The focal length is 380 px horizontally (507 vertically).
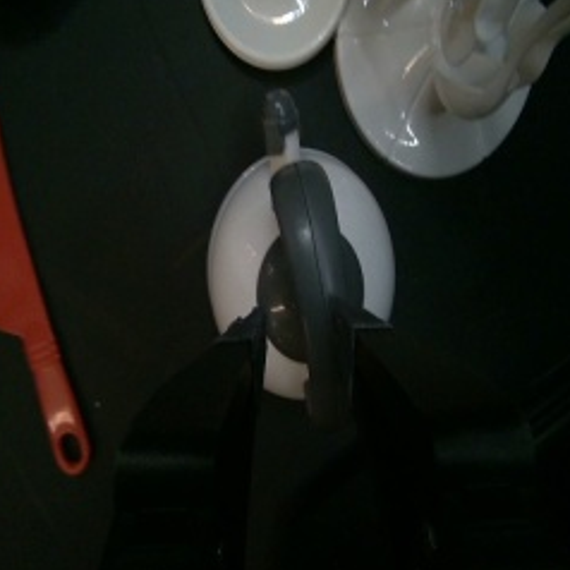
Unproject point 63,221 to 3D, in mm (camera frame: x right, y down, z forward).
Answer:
(-141, -30, 235)

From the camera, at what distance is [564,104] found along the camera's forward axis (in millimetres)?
231

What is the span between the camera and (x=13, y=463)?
0.820 feet

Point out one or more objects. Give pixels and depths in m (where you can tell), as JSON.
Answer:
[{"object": "dark arched handle", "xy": [305, 271]}, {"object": "white kettle", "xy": [250, 259]}, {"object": "small saucer", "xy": [274, 1], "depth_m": 0.219}, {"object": "white plate", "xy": [386, 87], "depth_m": 0.220}, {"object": "red knife", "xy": [29, 283], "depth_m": 0.238}]

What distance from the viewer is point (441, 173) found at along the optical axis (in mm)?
225

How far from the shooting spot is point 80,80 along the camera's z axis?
0.23m

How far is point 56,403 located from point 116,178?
11.4cm

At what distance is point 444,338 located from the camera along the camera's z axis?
23.8 cm

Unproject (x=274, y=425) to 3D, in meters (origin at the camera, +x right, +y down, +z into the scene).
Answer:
(-0.007, 0.066, 0.239)

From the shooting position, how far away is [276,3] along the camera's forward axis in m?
0.22

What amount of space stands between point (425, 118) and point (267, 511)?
20.8 cm

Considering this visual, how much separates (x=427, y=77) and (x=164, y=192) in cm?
16.7

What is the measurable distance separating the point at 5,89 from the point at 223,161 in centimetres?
14.1

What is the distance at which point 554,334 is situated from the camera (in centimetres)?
24.0

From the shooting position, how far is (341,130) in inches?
9.03
